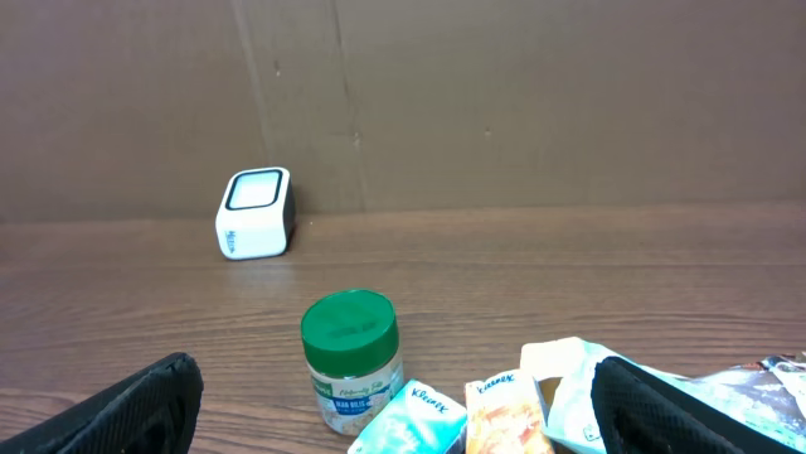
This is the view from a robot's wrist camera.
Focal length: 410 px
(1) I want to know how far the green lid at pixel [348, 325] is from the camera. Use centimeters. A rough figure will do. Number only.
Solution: 27
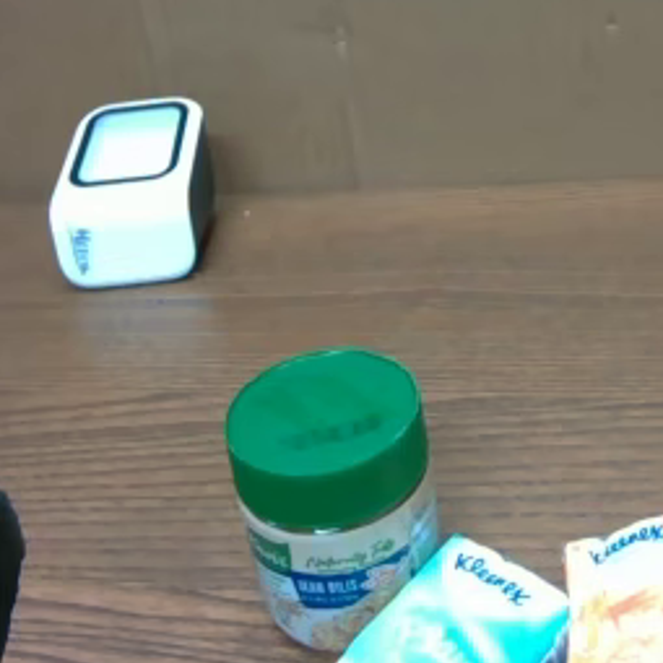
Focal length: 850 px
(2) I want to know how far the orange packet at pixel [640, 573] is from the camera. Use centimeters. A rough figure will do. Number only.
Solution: 27
